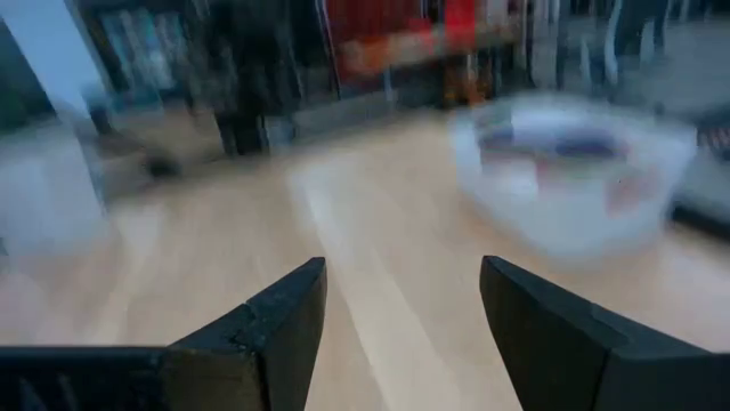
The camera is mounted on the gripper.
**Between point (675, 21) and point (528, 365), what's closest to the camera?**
point (528, 365)

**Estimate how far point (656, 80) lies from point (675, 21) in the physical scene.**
52.3 centimeters

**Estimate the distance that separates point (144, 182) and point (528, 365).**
71.5 centimeters

